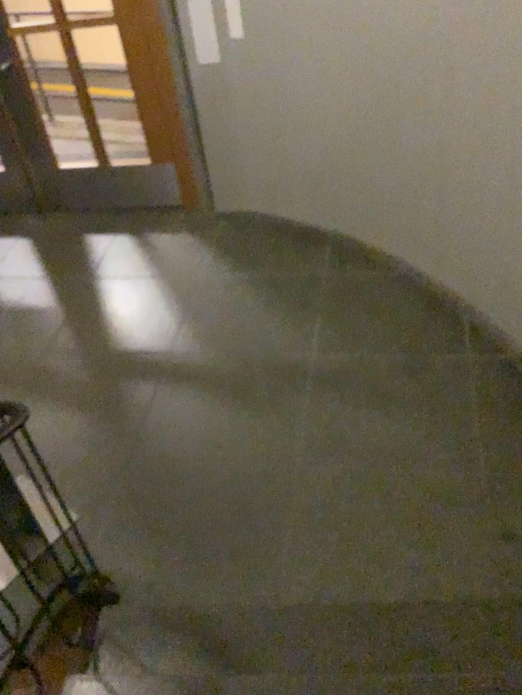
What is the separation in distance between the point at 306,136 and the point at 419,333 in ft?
4.21

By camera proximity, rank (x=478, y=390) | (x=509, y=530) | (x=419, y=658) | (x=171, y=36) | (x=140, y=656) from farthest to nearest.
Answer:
(x=171, y=36)
(x=478, y=390)
(x=509, y=530)
(x=140, y=656)
(x=419, y=658)

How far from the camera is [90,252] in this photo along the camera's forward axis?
4.25 metres

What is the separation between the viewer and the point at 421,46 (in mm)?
2827

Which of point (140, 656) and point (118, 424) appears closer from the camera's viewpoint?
point (140, 656)

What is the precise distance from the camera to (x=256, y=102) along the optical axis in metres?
3.77

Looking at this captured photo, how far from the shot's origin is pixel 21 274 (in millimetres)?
4166

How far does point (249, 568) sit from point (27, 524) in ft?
2.60

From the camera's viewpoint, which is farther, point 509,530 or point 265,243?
point 265,243

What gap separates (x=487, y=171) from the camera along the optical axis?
2.79 meters

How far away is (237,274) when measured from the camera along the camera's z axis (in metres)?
3.85

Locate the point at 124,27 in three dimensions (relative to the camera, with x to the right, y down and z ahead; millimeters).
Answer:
(-780, -1835, 3824)

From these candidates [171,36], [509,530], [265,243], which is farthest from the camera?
[265,243]

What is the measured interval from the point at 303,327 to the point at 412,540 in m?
1.31

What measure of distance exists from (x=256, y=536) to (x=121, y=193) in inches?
112

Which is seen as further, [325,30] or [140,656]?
[325,30]

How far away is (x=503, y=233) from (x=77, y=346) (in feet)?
7.07

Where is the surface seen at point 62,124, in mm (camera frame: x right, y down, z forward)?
(-1286, -1445, 4334)

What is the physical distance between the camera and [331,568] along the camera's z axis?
7.84 feet

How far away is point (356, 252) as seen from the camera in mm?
3847

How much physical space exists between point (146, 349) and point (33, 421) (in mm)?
665

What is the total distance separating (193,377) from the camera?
10.6ft

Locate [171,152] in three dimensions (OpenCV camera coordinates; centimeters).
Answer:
(-57, -124, 427)
